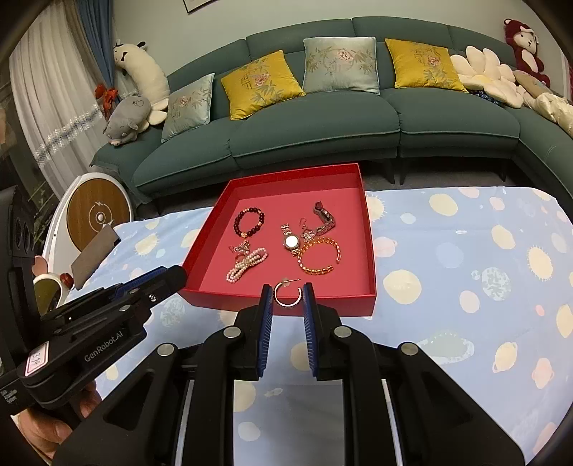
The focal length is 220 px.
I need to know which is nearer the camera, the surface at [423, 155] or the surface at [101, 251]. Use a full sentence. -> When the surface at [423, 155] and the surface at [101, 251] are compared by distance to the camera, the closer is the surface at [101, 251].
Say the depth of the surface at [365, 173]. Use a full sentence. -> The estimated depth of the surface at [365, 173] from the camera is 1054 mm.
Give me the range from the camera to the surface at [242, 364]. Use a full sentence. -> Relative to the camera, the surface at [242, 364] sits at a depth of 65 mm.
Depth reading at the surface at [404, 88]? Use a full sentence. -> The range from the camera to the surface at [404, 88] is 815 mm.
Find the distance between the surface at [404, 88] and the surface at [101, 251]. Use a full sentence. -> As the crow flies, the surface at [404, 88] to the surface at [101, 251] is 1401 mm.
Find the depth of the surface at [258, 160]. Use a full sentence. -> The camera sees the surface at [258, 160] at a depth of 886 mm.
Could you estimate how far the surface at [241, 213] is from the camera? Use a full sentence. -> In camera coordinates, the surface at [241, 213] has a depth of 394 mm.
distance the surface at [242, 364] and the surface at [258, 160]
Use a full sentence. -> Between the surface at [242, 364] and the surface at [258, 160], the distance is 898 mm.
